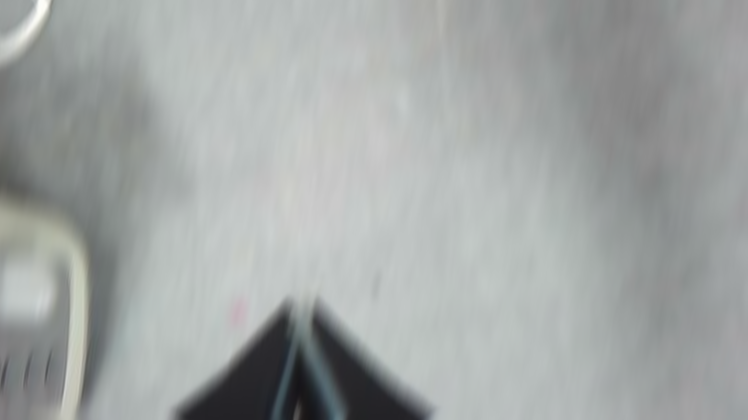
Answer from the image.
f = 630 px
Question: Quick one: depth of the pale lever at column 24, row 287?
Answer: 10.6 inches

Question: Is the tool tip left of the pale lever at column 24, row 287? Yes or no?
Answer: no

